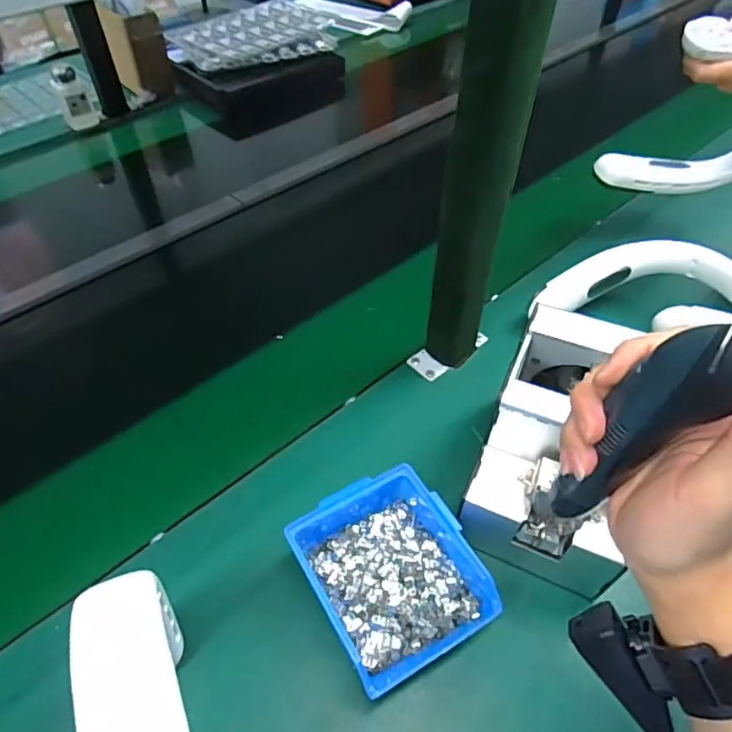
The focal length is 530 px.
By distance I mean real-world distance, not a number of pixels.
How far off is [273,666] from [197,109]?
1.204 meters

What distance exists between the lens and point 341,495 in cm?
43.8

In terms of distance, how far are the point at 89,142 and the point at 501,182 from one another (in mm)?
995

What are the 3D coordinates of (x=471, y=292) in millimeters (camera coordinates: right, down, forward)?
(105, -73, 533)

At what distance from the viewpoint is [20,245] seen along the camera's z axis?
1232 mm

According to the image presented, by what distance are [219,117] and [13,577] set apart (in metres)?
1.047

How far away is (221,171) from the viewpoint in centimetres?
144.1

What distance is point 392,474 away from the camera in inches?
17.75

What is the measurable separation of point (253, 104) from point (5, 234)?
647mm

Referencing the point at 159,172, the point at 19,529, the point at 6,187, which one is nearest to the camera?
the point at 19,529

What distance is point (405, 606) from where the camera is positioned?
1.361 feet

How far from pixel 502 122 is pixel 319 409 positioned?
1.207 feet

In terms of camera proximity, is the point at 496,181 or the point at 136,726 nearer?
the point at 136,726

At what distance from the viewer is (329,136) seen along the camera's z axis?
1672 mm

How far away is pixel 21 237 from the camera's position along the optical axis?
1220 mm

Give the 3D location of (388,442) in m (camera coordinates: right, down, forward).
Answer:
(0.023, 0.080, 0.547)

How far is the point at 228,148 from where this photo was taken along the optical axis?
1431mm

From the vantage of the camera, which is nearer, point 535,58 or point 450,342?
point 535,58

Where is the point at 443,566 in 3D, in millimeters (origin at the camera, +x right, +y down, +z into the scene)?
(64, 166, 436)

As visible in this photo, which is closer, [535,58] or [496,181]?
[535,58]

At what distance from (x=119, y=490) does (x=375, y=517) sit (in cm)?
30.4

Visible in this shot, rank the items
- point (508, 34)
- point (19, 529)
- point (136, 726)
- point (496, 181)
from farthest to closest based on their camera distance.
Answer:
point (19, 529) → point (496, 181) → point (508, 34) → point (136, 726)

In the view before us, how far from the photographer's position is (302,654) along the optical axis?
0.417 metres
